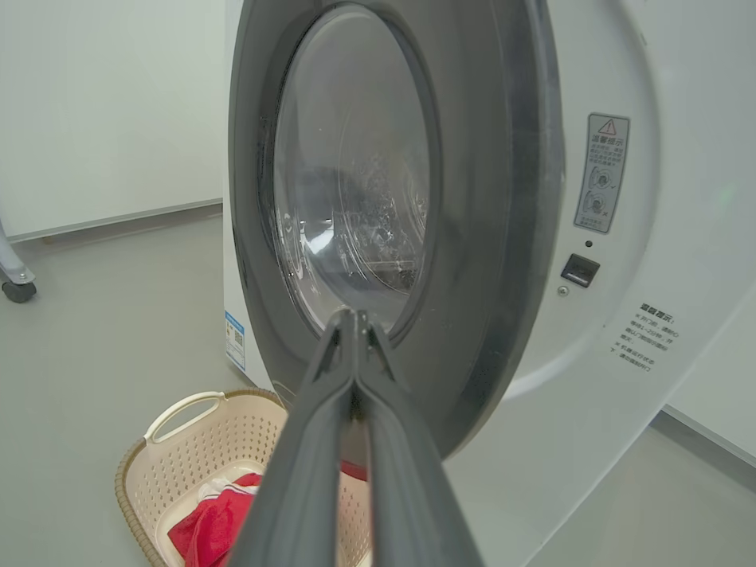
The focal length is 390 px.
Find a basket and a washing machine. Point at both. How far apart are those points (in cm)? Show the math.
Basket: at (220, 447), depth ≈ 54.6 cm
Washing machine: at (531, 170), depth ≈ 14.7 cm
Difference across the image ≈ 35.7 cm
Depth difference = 54.6 - 14.7 = 39.9 cm
Straight-line distance = √(difference across the image² + depth difference²) = √(35.7² + 39.9²) = 53.5 cm
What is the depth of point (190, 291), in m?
0.976
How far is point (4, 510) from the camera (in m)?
0.485
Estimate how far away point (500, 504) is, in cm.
37.5
